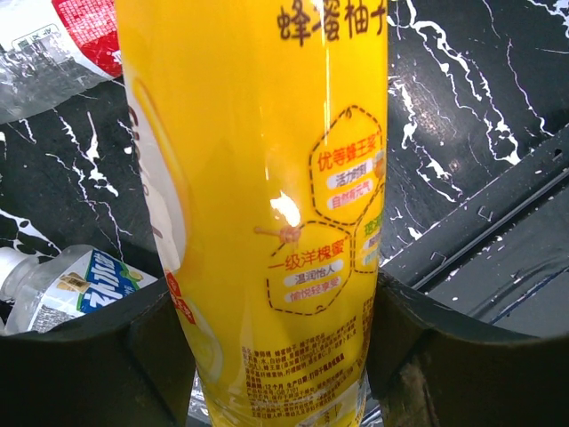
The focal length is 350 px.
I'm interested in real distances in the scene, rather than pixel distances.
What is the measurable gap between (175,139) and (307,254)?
33 mm

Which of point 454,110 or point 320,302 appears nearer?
point 320,302

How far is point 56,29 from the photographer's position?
0.191m

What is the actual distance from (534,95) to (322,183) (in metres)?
0.313

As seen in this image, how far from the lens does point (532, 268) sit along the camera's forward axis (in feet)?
0.992

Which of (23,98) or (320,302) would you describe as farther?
(23,98)

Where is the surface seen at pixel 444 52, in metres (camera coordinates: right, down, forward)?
(0.126, -0.131, 0.274)

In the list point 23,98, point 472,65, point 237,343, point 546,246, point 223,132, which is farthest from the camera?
point 546,246

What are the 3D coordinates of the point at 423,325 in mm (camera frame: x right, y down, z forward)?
(31, 24, 76)

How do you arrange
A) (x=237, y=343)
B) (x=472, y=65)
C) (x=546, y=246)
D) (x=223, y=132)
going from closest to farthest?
1. (x=223, y=132)
2. (x=237, y=343)
3. (x=472, y=65)
4. (x=546, y=246)

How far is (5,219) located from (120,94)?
128 millimetres

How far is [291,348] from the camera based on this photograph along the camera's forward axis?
0.263 ft

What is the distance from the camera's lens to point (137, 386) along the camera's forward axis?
0.244 feet

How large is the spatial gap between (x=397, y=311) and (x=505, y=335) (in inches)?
1.06

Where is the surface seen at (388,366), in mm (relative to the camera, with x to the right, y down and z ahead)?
(28, 41, 94)

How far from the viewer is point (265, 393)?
8.6 cm

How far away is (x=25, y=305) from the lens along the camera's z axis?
0.204 meters

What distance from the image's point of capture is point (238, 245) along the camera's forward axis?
68 millimetres

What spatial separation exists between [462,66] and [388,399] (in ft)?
0.901

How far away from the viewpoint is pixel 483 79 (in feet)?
0.918

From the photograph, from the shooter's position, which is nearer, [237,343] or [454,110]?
[237,343]

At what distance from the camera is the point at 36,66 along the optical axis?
0.653ft

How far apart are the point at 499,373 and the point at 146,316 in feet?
0.227
